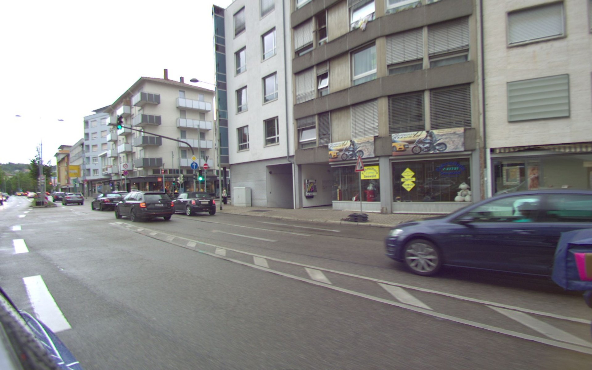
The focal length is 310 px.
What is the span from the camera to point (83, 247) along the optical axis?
8.07 m

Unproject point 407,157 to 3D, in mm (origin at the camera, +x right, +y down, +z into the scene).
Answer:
(5540, -1244, 14711)

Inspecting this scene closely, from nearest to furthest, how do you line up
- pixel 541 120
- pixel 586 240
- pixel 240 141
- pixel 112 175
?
1. pixel 586 240
2. pixel 541 120
3. pixel 240 141
4. pixel 112 175

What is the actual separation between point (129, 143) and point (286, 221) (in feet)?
138

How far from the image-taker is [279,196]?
2324cm

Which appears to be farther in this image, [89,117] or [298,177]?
[89,117]

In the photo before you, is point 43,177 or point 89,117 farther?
point 89,117

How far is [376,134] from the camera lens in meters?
15.4

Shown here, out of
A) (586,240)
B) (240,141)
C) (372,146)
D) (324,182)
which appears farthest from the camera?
(240,141)

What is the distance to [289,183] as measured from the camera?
78.4ft

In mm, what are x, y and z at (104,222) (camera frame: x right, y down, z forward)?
(-8807, 1774, 14502)

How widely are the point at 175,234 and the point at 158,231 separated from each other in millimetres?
1064

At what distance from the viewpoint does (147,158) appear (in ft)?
137

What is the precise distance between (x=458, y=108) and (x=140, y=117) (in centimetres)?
3841

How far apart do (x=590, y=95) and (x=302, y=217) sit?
12.4 m

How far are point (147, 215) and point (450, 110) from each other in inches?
576

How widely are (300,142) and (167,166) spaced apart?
29.6 metres

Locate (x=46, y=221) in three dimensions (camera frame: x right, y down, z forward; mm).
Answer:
(-12083, 1812, 15161)

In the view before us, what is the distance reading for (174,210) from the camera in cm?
1439

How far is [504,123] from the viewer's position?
12759 millimetres

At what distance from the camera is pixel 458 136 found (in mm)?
13440

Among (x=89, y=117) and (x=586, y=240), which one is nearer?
(x=586, y=240)

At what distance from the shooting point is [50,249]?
7.74 m
